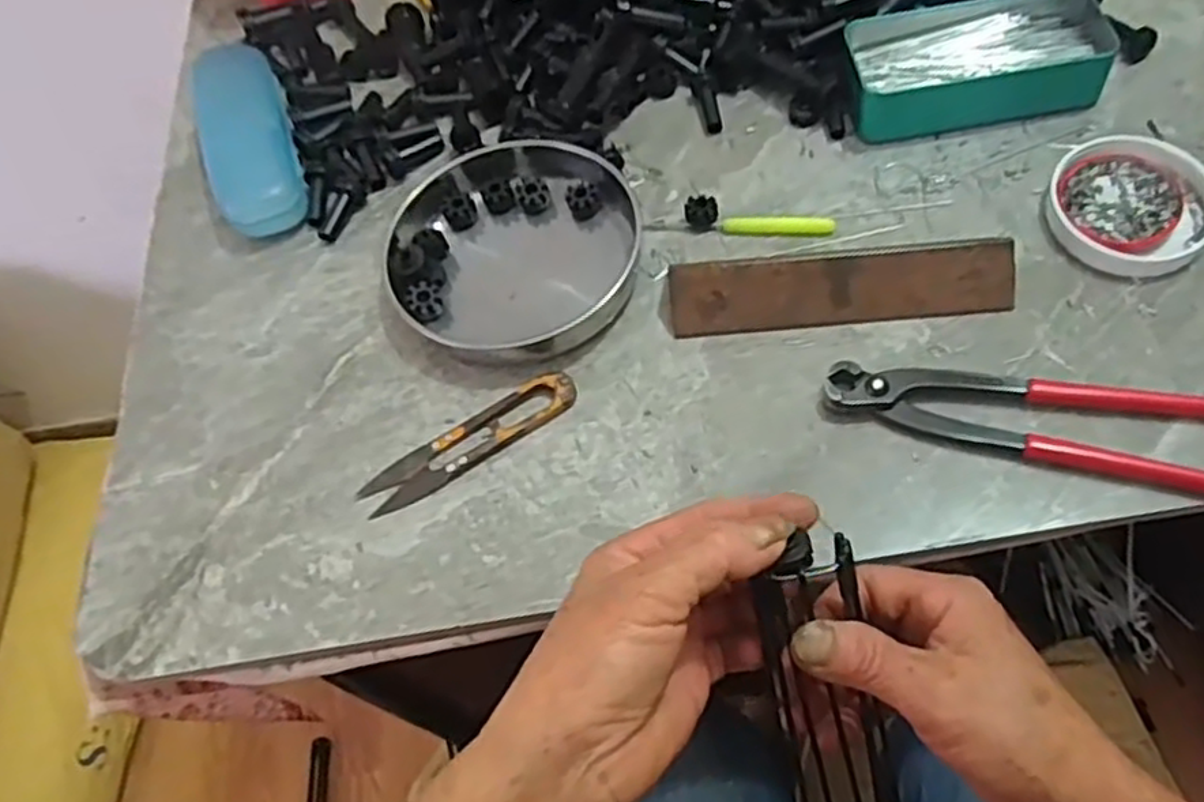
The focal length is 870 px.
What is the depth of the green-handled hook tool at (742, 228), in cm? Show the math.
Edges: (645, 227), (837, 227)
True span parallel to the image plane ~ 10.9 cm
Apparent span = 837 - 645 = 192 px
Depth = focal length * true span / apparent span = 870 * 10.9 / 192 = 49.4 cm
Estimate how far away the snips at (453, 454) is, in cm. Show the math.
Edges: (370, 515), (576, 389)
True span parallel to the image plane ~ 12.2 cm
Apparent span = sqrt((576 - 370)**2 + (515 - 389)**2) = 241 px
Depth = focal length * true span / apparent span = 870 * 12.2 / 241 = 44.0 cm
